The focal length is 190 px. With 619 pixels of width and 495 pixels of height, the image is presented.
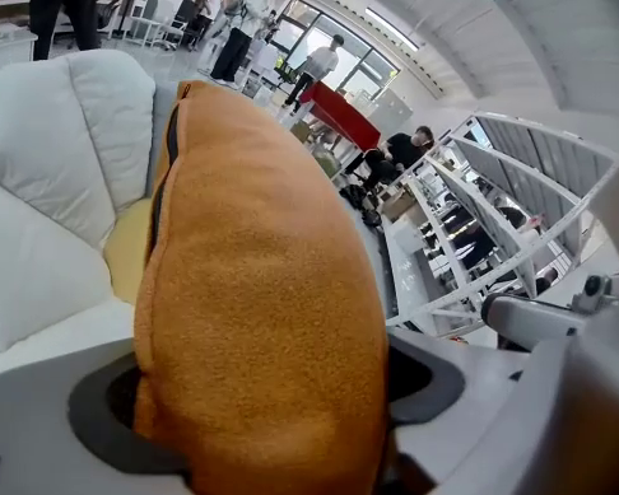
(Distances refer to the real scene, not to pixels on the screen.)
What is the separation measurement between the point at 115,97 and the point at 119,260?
0.359 meters

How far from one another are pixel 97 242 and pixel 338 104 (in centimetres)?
207.2

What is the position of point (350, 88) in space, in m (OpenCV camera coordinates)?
(1.240, -4.085, 4.137)

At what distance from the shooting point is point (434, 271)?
6.404 ft

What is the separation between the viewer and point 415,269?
1952 mm

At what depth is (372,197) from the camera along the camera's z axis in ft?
8.205

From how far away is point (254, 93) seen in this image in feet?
7.181

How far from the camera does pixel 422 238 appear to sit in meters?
1.900

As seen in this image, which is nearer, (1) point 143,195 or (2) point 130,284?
(2) point 130,284

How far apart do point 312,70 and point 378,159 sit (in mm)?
2156

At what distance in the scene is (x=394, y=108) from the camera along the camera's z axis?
3.971 metres

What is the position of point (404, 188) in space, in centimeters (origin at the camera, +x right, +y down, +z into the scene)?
(111.5, -66.1, 212.4)

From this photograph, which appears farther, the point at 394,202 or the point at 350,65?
the point at 350,65

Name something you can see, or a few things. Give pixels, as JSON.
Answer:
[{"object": "seat", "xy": [19, 208]}, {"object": "pillow", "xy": [261, 332]}]

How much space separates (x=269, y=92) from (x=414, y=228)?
12.837ft

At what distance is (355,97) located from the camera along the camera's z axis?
166.3 cm

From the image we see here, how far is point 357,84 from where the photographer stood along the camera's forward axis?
159.31 inches

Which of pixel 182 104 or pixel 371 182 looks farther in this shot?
pixel 371 182
